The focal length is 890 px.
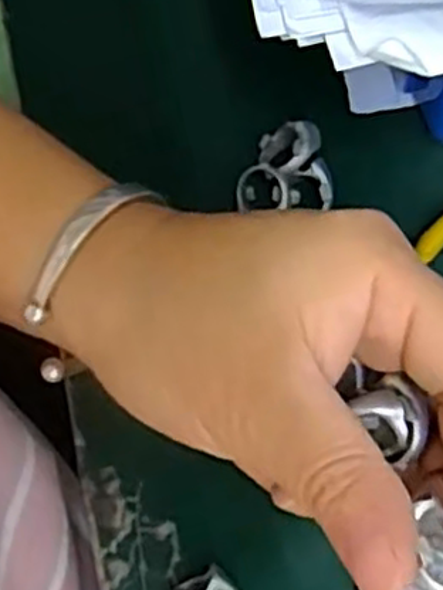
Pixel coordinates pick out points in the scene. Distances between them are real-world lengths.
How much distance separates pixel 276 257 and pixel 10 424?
0.363 feet

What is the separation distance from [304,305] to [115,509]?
12.9 centimetres

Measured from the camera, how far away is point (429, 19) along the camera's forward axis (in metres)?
0.22

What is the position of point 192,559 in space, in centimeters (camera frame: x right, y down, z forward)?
(-0.8, 8.3, 29.3)

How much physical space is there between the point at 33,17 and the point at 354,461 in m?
0.23

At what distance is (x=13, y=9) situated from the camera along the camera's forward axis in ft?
1.11

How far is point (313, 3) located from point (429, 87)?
0.328 feet

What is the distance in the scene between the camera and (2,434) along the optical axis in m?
0.27

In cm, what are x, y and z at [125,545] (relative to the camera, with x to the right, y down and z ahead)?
(-2.9, 7.8, 29.5)

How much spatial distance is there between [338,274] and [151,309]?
0.141 ft

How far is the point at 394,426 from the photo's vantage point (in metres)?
0.21

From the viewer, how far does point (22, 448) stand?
278 mm

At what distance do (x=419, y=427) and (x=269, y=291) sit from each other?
0.05 meters

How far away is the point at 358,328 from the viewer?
201 mm

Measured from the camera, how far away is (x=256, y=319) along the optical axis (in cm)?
19.8

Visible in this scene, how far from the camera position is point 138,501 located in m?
0.30

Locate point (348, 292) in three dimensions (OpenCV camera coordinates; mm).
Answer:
(29, -1, 199)

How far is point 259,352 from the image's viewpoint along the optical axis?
0.20 meters
